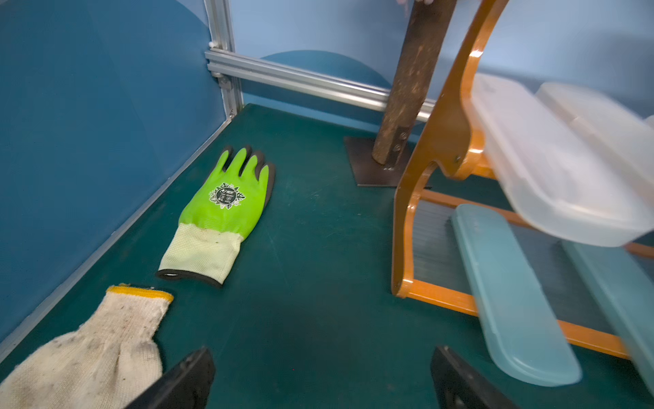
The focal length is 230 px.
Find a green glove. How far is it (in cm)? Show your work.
Position in the image: (221, 215)
Endpoints: (189, 203), (247, 235)
Size in pixels = √((247 - 189)² + (235 - 203)²) = 66 px
Actual size ≈ 8.5 cm
Distance from the camera = focal length × actual size / size in pixels = 230 × 8.5 / 66 = 29.6 cm
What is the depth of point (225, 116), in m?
0.493
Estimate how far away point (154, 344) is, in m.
0.205
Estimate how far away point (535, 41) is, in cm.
35.6
